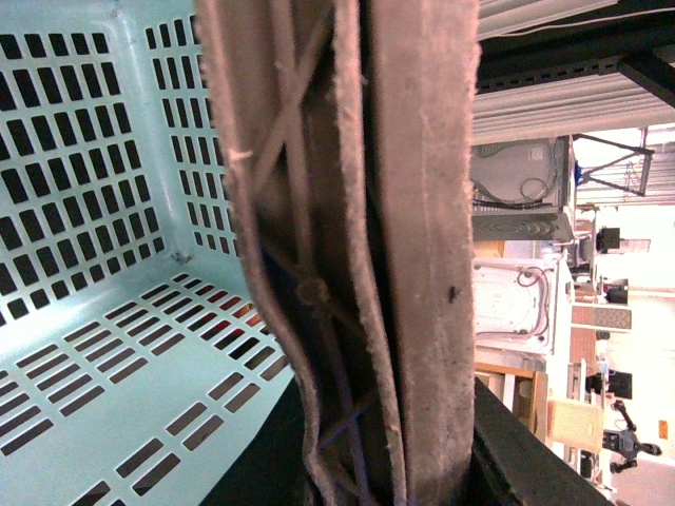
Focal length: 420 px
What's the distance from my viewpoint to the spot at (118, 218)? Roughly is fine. It's about 13 inches away.
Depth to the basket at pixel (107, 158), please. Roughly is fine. Somewhere near 12 inches.
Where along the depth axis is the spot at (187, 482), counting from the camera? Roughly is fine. The spot at (187, 482) sits about 8 inches away.
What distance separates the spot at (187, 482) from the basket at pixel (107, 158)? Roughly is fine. ~9 inches
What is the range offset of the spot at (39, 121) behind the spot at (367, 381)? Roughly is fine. I'd say 8 inches.
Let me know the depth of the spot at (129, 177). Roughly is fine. I'd say 13 inches.
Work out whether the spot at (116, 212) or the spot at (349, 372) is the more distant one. I think the spot at (116, 212).
